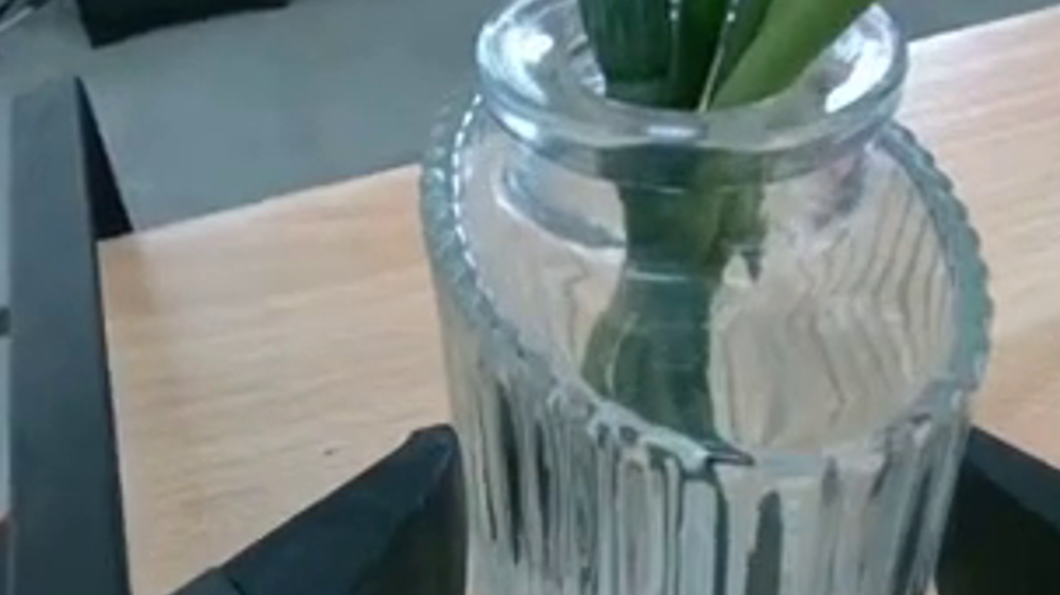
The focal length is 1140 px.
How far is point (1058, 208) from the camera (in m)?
0.209
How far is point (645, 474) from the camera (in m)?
0.085
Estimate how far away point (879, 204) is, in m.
0.093
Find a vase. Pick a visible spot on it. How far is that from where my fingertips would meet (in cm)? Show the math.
Where the fingertips would meet: at (710, 481), depth: about 11.0 cm
Vase: at (711, 481), depth: about 8.4 cm
Ahead = object depth - fingertip depth = 8.4 - 11.0 = -2.6 cm
Right of the fingertips: about -0.2 cm
Down from the fingertips: about -0.4 cm
Straight-line distance = sqrt(ahead^2 + right^2 + down^2) = sqrt((-2.6)^2 + (-0.2)^2 + (-0.4)^2) = 2.6 cm
